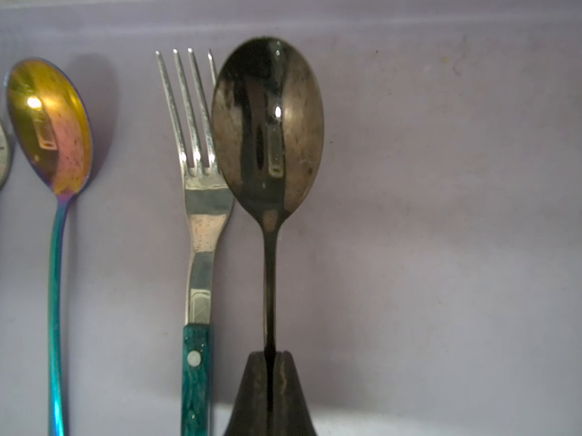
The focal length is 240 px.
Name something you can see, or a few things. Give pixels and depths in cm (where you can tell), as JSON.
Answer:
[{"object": "dark metal spoon", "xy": [267, 125]}, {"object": "lilac plastic tray", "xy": [457, 188], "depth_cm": 10.7}, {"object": "teal-handled steel fork", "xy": [200, 211], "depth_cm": 10.7}]

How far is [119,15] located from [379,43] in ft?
0.398

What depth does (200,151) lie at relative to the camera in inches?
4.34

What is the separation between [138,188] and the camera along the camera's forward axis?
110 mm

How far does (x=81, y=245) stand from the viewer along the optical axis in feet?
0.358

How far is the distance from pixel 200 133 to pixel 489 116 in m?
0.124

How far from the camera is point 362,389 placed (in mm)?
102

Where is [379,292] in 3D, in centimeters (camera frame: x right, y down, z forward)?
(3.7, 2.9, 10.5)

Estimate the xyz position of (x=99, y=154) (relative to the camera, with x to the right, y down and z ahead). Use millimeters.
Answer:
(-93, -29, 112)

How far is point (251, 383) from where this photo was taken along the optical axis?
75mm

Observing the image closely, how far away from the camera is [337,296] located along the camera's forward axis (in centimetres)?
10.5

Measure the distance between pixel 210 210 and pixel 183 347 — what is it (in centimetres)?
5.5

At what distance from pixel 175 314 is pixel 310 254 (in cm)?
6.6

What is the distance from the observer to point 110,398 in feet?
0.340

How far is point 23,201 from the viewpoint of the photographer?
112 millimetres
